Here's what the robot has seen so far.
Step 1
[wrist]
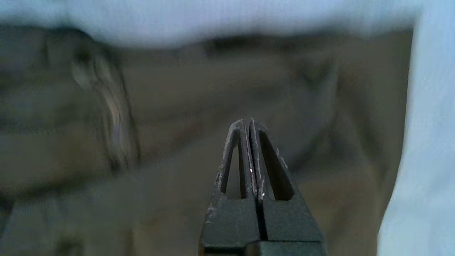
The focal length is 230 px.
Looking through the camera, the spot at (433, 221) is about 0.258 meters away.
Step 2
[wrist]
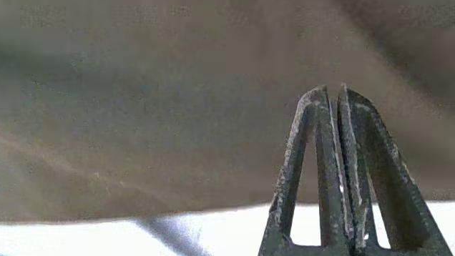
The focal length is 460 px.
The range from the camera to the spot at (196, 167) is 0.193 meters.
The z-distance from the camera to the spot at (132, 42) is 0.171 meters.
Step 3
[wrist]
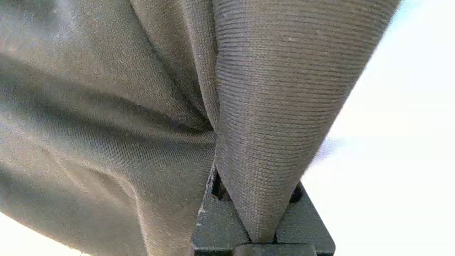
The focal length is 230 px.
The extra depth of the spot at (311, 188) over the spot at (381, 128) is 0.027 meters.
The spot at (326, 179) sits 0.159 meters from the camera.
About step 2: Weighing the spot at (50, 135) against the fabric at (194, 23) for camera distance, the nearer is the fabric at (194, 23).
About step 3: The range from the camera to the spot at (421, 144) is 0.134 meters.
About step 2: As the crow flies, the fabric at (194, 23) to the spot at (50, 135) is 0.081 meters.
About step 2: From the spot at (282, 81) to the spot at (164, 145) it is 0.057 meters.
